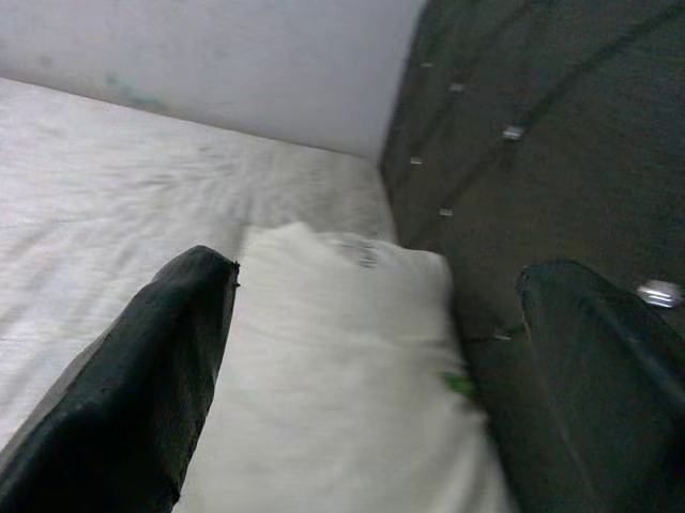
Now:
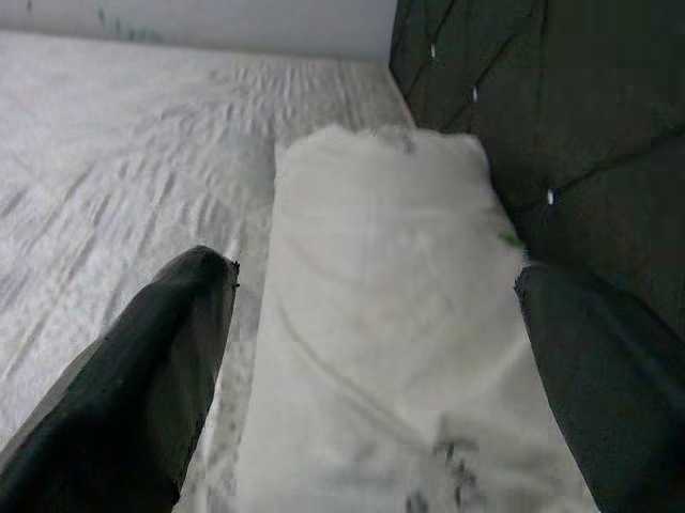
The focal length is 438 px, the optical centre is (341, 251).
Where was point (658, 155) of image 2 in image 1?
hidden
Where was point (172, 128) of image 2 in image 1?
[148, 198]
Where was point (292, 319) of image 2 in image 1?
hidden
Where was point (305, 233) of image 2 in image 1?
[236, 341]
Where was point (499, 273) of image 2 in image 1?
[430, 421]
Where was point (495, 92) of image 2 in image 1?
[462, 215]
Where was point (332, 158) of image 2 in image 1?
[288, 259]
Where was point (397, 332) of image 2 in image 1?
[298, 487]
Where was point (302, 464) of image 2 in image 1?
out of view
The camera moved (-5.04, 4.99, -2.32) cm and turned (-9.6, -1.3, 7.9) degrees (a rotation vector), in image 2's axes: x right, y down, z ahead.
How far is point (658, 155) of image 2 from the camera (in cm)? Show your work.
In image 1: hidden, so can't triangulate
Depth: about 35.3 cm
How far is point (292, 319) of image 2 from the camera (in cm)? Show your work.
In image 1: hidden, so can't triangulate
Depth: about 41.0 cm
